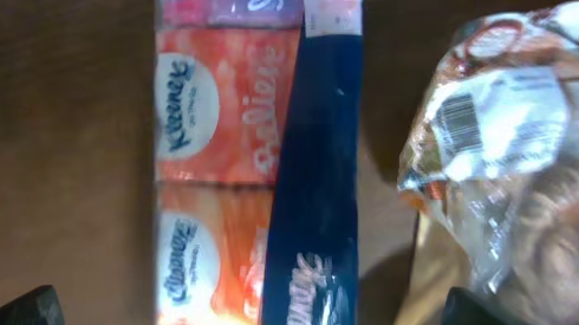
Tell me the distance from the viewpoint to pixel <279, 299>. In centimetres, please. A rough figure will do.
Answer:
Its depth is about 13 centimetres.
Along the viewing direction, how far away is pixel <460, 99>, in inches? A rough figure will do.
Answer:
Close to 6 inches.
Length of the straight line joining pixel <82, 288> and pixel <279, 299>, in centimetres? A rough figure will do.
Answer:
The distance is about 12 centimetres.
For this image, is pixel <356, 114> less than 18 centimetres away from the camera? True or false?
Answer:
True.
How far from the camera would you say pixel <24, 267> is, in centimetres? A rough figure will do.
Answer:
Maybe 19 centimetres.
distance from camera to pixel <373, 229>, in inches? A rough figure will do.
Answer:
Roughly 7 inches from the viewpoint.
